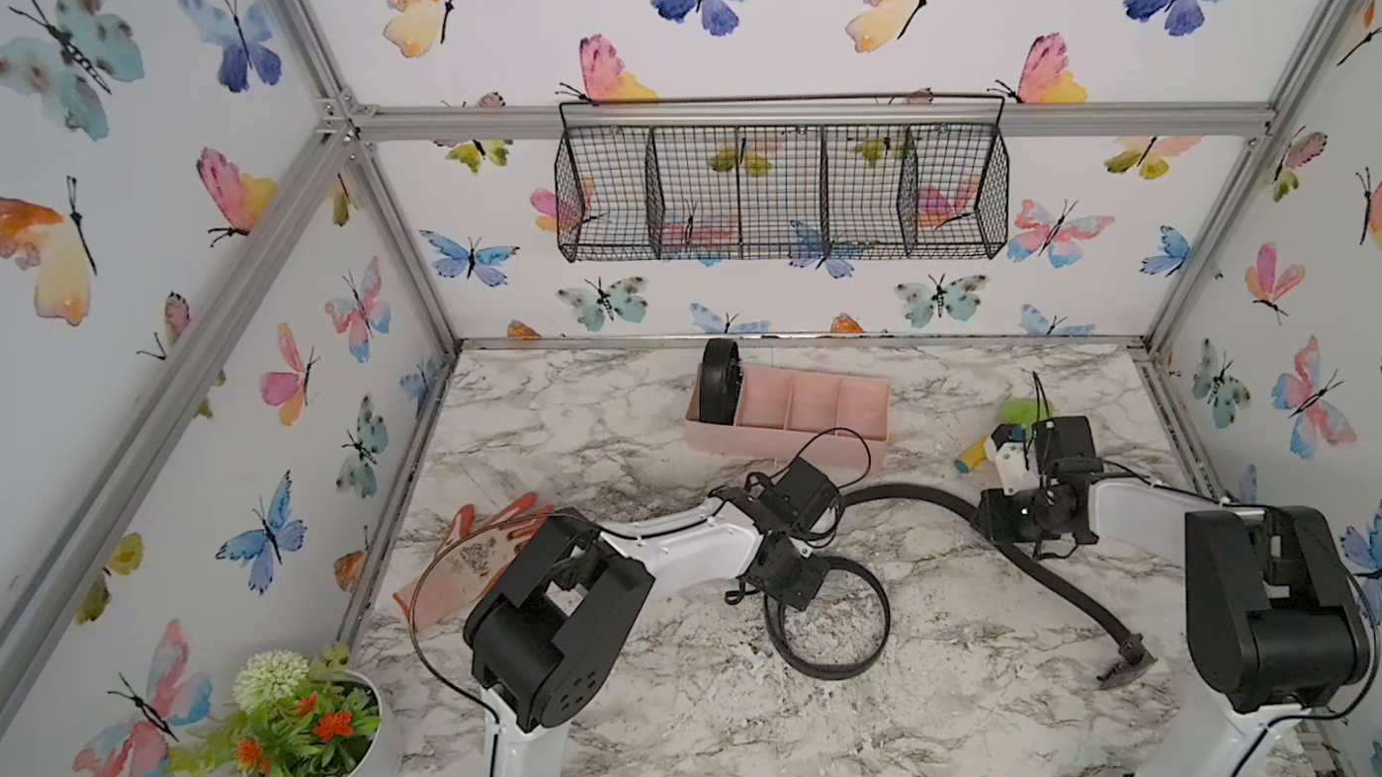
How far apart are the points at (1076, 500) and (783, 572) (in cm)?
31.2
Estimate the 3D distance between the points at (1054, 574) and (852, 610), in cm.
25.8
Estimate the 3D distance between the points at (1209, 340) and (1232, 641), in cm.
78.0
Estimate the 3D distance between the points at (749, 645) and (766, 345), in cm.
52.8
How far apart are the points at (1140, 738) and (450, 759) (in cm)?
77.4
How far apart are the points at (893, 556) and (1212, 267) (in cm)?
65.9
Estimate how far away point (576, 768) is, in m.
0.82
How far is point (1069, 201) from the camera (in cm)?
108.6
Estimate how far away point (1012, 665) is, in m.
0.89
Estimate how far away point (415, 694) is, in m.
0.88
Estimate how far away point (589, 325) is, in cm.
125.9
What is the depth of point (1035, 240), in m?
1.14
